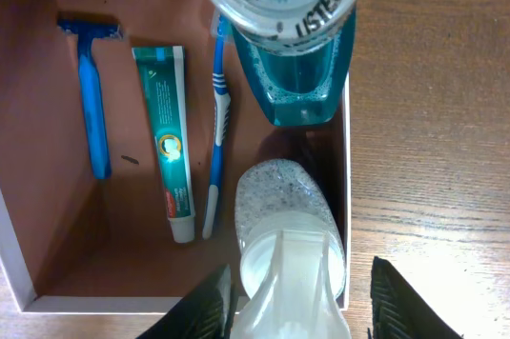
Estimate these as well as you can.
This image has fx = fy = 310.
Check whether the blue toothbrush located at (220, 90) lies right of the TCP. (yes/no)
no
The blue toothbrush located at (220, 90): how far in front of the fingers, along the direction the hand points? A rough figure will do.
about 0.15 m
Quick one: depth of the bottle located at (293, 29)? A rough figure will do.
about 0.05 m
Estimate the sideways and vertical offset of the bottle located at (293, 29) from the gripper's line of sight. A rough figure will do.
0.00 m right, 0.07 m up
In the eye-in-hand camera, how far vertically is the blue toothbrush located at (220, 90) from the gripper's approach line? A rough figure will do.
0.03 m up
